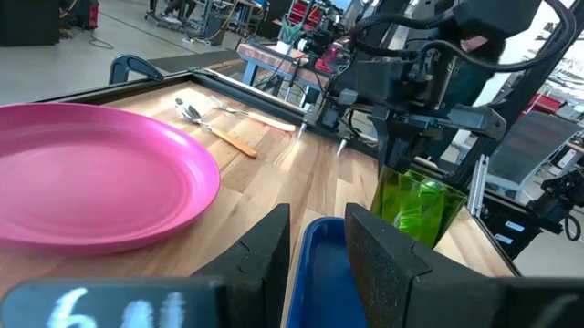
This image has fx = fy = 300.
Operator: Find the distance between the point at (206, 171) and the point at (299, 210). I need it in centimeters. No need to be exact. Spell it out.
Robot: fourteen centimetres
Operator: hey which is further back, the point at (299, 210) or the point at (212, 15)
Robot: the point at (212, 15)
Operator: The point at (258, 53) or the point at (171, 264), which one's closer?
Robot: the point at (171, 264)
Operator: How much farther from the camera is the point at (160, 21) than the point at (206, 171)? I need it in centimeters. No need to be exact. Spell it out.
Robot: four hundred seventy-six centimetres
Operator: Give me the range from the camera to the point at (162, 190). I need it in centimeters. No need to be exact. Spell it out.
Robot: thirty-five centimetres
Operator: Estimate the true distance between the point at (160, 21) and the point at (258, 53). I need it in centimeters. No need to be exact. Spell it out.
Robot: four hundred forty-four centimetres
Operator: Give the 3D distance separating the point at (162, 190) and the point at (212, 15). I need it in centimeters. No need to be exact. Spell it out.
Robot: five hundred sixty-three centimetres
